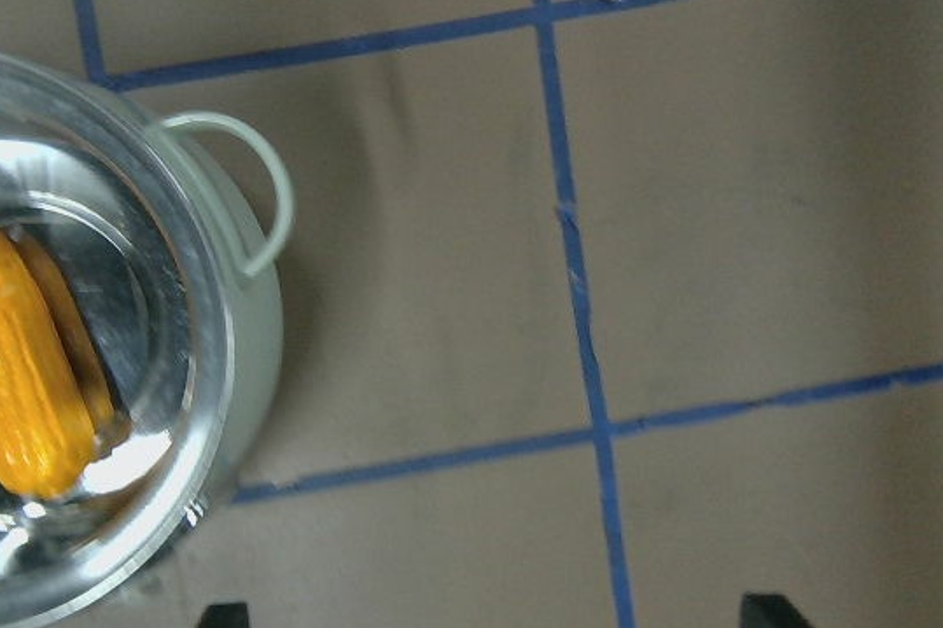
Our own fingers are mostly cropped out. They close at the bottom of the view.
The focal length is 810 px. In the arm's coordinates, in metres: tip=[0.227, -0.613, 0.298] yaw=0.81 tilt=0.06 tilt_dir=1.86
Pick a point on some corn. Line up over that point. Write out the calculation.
Corn: pixel (27, 404)
Where the gripper would land: (436, 408)
Error right in the picture ≈ -0.188 m
Error up in the picture ≈ 0.019 m
Picture right, in the arm's axes = (cos(yaw), sin(yaw)) = (cos(0.81), sin(0.81)) = (0.689, 0.724)
Picture up, in the arm's axes = (-sin(yaw), cos(yaw)) = (-0.724, 0.689)
Move = error right × picture right + error up × picture up = -0.188 × (0.689, 0.724) + 0.019 × (-0.724, 0.689) = (-0.143, -0.123) m
Goal = tip + move = (0.227, -0.613) + (-0.143, -0.123) = (0.084, -0.736) m
Distance to move = √((-0.143)² + (-0.123)²) = 0.189 m
Lined up to begin with (within 0.02 m)? 0.189 ≥ 0.02, so no
